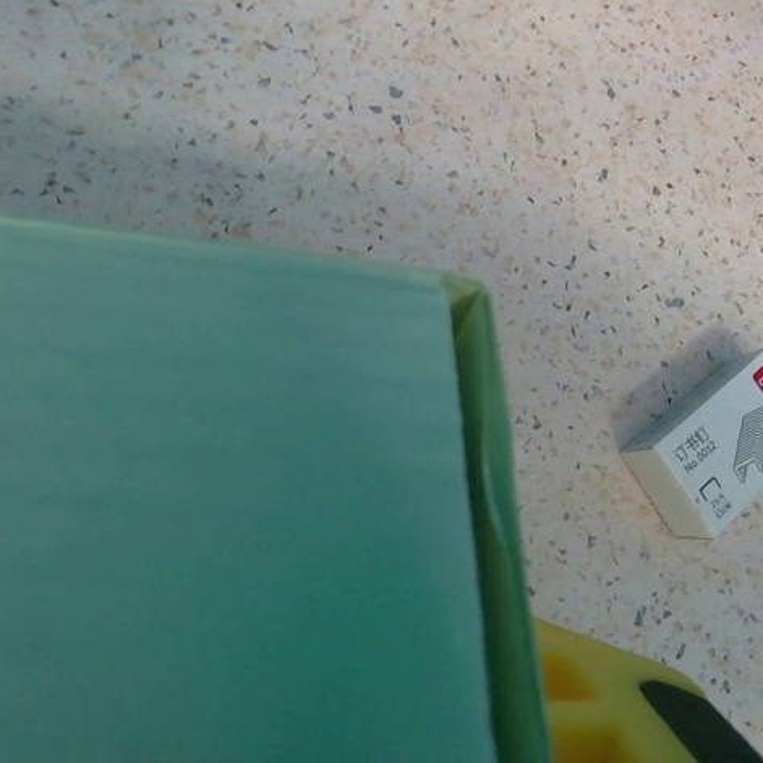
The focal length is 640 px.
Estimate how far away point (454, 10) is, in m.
0.199
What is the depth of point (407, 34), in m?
0.192
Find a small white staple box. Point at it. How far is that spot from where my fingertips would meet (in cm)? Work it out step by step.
Where the fingertips would meet: at (386, 616), depth ≈ 9.3 cm
Small white staple box: at (716, 443), depth ≈ 17.5 cm
Ahead = object depth - fingertip depth = 17.5 - 9.3 = 8.2 cm
Right of the fingertips ≈ 9.3 cm
Down from the fingertips ≈ -1.7 cm
Total distance = sqrt(ahead^2 + right^2 + down^2) = sqrt(8.2^2 + 9.3^2 + (-1.7)^2) = 12.5 cm
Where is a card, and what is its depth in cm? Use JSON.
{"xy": [164, 504], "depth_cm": 5.5}
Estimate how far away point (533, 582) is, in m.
0.168
